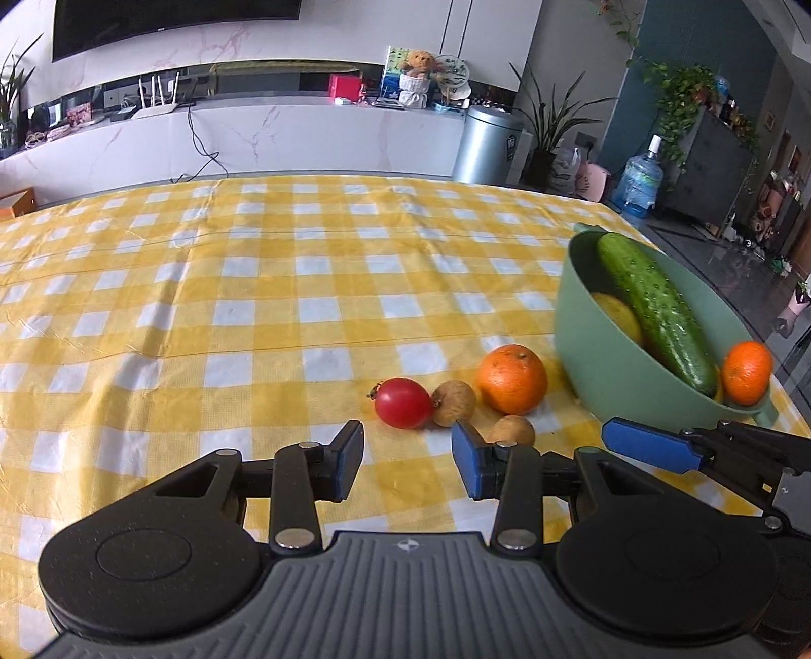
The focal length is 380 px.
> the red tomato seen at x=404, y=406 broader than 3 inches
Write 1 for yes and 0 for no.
0
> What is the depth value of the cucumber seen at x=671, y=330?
8.0 inches.
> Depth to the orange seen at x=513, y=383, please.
8.4 inches.
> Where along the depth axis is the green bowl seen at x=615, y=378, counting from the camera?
7.6 inches.
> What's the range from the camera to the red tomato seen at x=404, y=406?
7.8 inches.
